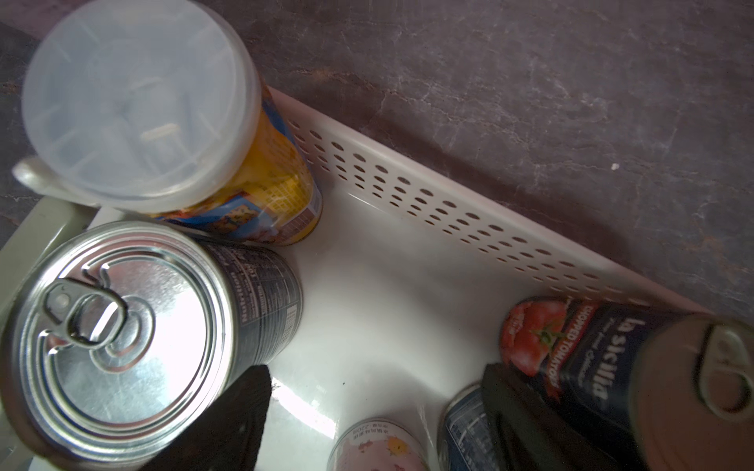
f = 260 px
How far must the end effector move forward until its tips are level with the dark tomato can at pixel (x=612, y=367) (cm)?
approx. 1.5 cm
Is the dark tomato can at pixel (x=612, y=367) right of the gripper or left of it?
right
